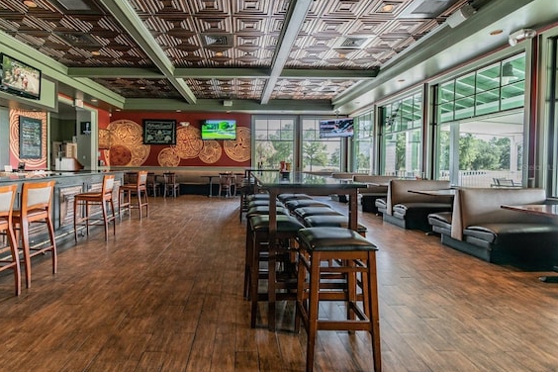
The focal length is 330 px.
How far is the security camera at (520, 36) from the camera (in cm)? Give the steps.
Endpoints: (508, 42), (535, 30)
Real size ≈ 41.6 cm
Size in pixels = √((535 - 508)² + (42 - 30)²) = 30 px
Depth = focal length × real size / size in pixels = 330 × 41.6 / 30 = 457.6 cm
